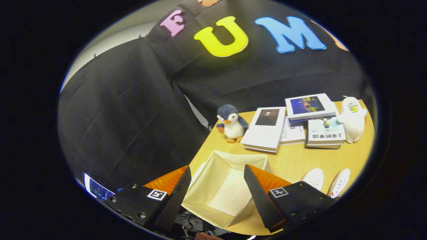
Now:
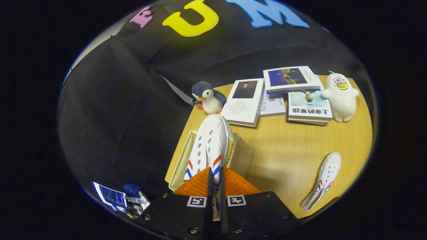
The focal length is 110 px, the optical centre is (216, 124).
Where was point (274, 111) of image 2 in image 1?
[294, 138]
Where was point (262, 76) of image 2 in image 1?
[284, 105]
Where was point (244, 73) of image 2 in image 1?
[266, 100]
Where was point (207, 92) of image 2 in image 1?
[233, 115]
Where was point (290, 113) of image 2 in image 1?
[310, 139]
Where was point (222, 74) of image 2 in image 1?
[244, 100]
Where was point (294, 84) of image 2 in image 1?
[314, 112]
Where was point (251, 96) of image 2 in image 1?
[274, 124]
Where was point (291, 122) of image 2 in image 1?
[309, 147]
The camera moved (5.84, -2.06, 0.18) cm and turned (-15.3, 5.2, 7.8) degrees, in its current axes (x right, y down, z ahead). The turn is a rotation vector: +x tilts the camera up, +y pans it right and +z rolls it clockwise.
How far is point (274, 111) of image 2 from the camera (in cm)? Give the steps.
In image 1: (294, 138)
Lens distortion: too large to triangulate
Depth ≈ 40.0 cm
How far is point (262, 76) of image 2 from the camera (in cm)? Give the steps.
In image 1: (284, 105)
Lens distortion: too large to triangulate
Depth ≈ 62.6 cm
